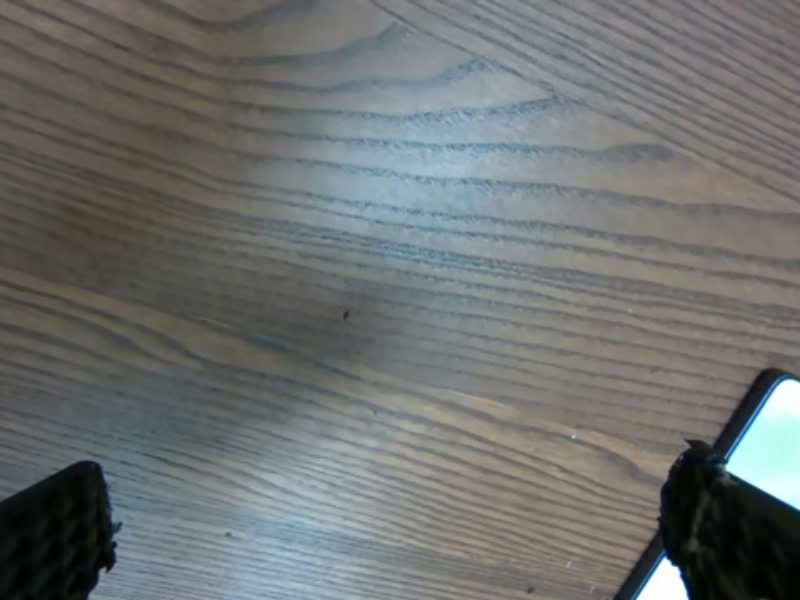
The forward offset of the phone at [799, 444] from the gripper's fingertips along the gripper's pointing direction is 12.0 cm.
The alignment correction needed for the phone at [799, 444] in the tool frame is 19.4 cm to the right and 9.3 cm down.
